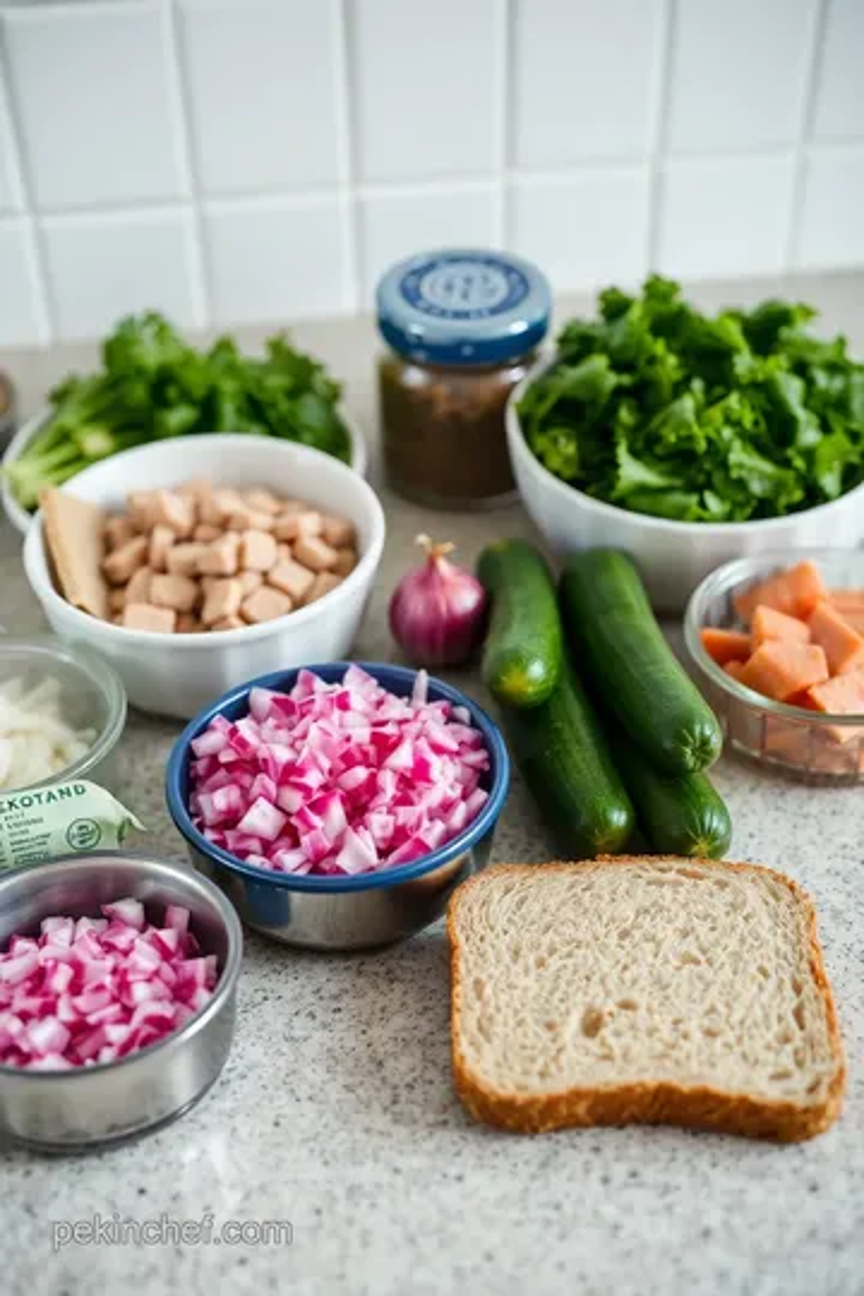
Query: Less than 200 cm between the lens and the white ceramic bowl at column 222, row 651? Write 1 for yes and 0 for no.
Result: 1
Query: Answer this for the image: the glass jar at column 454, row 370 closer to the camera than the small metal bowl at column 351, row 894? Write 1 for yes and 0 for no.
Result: 0
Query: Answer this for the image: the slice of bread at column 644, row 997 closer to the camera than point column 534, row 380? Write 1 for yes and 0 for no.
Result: 1
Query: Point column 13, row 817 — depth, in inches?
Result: 28.9 in
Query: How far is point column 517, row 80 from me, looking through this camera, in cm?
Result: 100.6 cm
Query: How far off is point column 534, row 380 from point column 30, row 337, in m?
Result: 0.269 m
